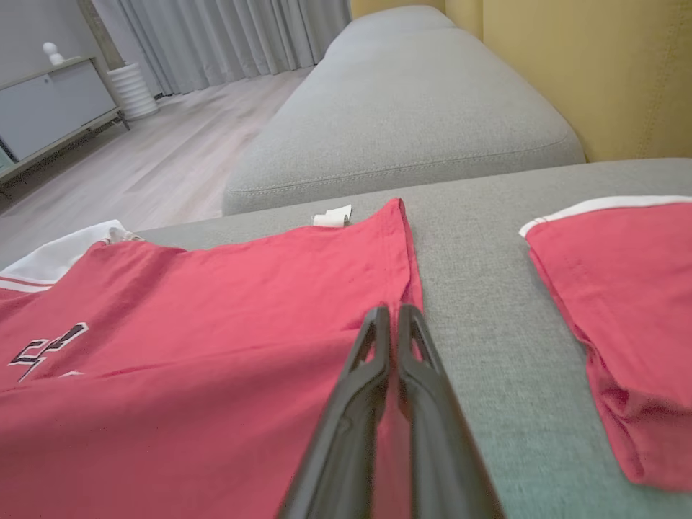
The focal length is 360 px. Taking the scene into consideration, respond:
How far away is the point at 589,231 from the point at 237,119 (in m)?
2.434

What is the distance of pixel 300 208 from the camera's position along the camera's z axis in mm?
371

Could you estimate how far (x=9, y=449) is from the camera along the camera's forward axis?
0.167m

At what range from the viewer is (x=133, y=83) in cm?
291.2

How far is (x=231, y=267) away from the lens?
0.279 meters

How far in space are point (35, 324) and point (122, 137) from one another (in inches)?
112.40

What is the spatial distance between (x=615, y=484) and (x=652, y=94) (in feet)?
1.481

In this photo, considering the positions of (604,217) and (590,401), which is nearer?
(590,401)

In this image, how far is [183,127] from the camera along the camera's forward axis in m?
2.467

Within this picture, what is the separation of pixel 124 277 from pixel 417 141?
38.6cm

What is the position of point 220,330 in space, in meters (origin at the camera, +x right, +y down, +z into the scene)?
(-0.076, 0.043, 0.223)

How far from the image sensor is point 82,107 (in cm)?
242.6

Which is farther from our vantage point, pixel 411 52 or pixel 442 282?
pixel 411 52

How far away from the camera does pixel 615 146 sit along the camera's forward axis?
43.2 centimetres

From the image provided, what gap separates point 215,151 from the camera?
191.1 cm

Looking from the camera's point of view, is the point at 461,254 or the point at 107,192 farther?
the point at 107,192

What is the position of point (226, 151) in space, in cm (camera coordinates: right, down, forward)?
(-58.0, -53.1, 187.1)

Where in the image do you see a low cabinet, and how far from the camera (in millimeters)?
(0, 122), 1928 millimeters
